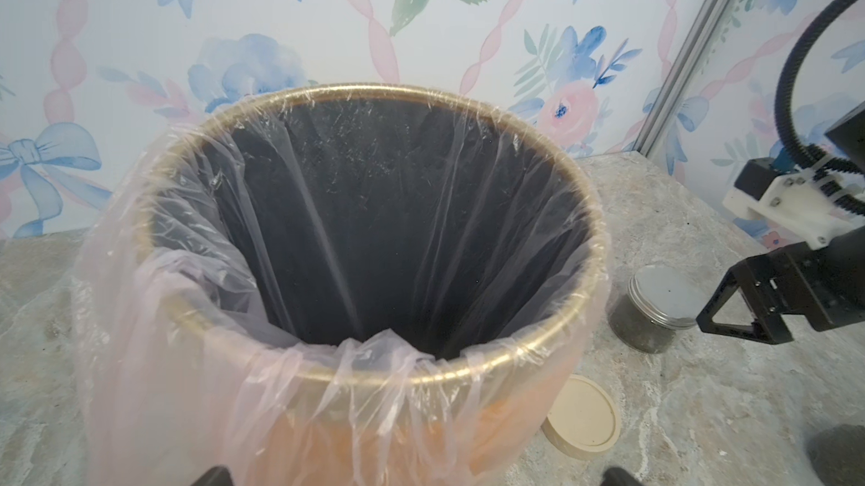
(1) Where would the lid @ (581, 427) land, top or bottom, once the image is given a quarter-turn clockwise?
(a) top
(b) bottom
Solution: b
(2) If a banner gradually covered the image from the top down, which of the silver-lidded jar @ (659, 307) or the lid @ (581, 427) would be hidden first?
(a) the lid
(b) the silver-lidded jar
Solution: b
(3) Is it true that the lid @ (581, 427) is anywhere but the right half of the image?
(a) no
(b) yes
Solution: a
